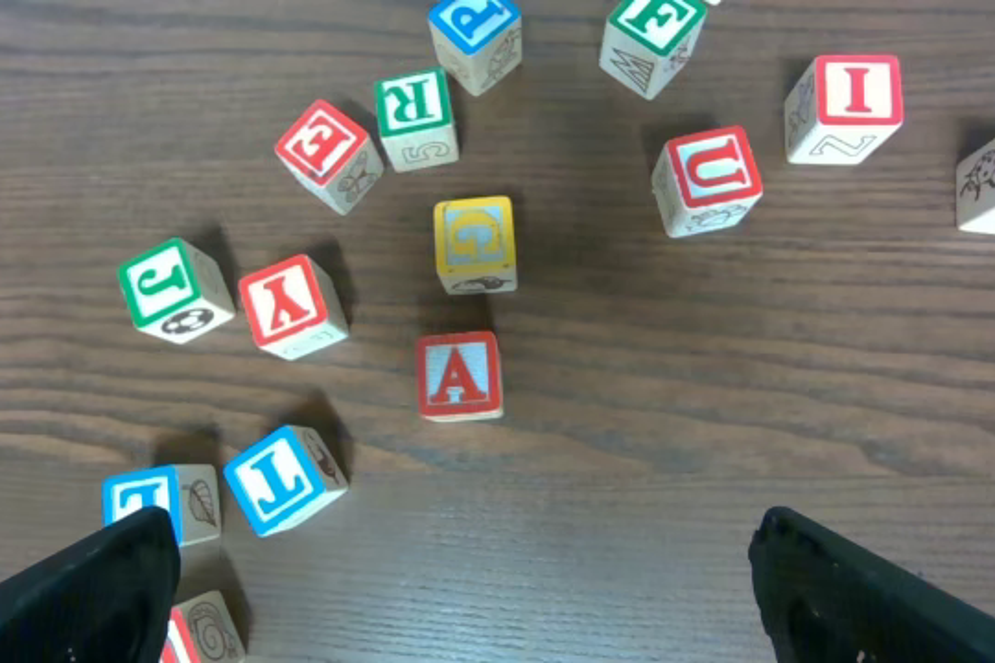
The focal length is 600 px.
1. Which side of the frame should the arm head for if it wants to avoid the block at (846, 107): right or left? Return JSON.
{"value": "left"}
2. For a grab at the centre of this view, which way should the robot correct to get the turtle drawing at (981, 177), left or right? Return JSON.
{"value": "right"}
3. Suppose someone pokes the turtle drawing so it slides right in the picture; does it go away from the centre or toward the centre of the frame? Return JSON.
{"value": "away from the centre"}
